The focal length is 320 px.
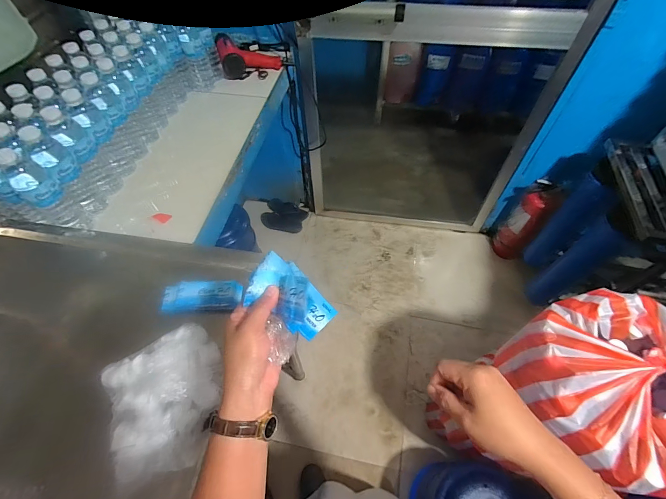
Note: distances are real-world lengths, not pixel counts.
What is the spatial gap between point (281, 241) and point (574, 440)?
4.709 ft

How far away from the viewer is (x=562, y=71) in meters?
1.031

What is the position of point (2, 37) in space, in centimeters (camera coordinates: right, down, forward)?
(-68.9, -44.2, 66.7)

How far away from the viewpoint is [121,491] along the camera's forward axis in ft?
1.398

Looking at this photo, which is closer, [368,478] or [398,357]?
[368,478]

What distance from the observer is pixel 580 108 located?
3.617ft

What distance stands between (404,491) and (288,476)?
413 millimetres

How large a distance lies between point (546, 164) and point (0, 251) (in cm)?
169.5

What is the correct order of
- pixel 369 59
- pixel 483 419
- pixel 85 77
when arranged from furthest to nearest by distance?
1. pixel 369 59
2. pixel 85 77
3. pixel 483 419

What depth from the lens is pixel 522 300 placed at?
1.508 meters

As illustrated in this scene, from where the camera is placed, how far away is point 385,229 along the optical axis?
5.822 ft

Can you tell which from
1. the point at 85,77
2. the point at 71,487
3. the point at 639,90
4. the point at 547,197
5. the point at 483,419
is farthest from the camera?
the point at 547,197

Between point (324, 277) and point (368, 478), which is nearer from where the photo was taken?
point (368, 478)

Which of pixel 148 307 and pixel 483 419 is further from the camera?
pixel 148 307

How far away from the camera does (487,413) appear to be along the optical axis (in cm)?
31.3

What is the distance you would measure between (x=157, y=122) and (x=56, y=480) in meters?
0.824

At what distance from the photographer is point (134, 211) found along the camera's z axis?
0.857 metres

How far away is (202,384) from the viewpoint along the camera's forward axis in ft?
1.526

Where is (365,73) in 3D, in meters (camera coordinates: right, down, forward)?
(0.203, -1.115, 2.025)

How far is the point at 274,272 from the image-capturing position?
0.365 m

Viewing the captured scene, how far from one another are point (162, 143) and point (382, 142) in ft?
5.499

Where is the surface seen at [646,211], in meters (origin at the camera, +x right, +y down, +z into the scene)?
(0.861, -0.106, 0.878)

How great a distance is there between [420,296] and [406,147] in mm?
1311
